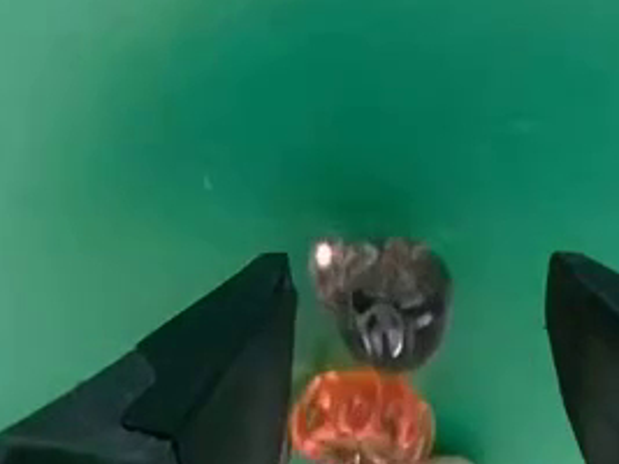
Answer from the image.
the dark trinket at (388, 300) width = 21 millimetres.
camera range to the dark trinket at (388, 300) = 117 millimetres.
